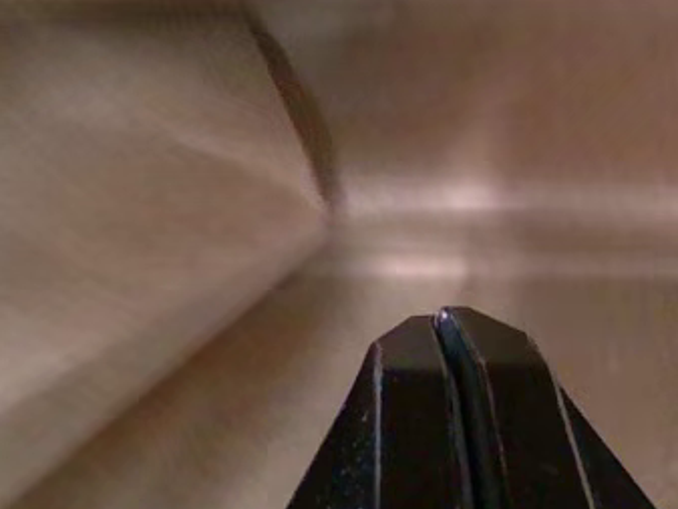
Between pixel 556,435 and pixel 455,427, how far is it in cm? A rough figure will do. Write numbers in words. One centimetre.
Distance, pixel 505,391 to pixel 328,485 in cm? A rough figure will do. Write numbers in words. Two centimetres.
Say the depth of pixel 505,391. [cm] A rough figure will do. Write numbers in words. Seven centimetres.
Depth to pixel 556,435, please. [cm] A rough figure will do. Write numbers in words. Seven centimetres.
How far off is pixel 341,447 from pixel 485,328 in cm? A rough figure will do. Write numbers in words. Two centimetres.
Looking at this photo, what's the depth of pixel 485,328 in cm? A rough figure will do. Write numbers in words. Eight centimetres.
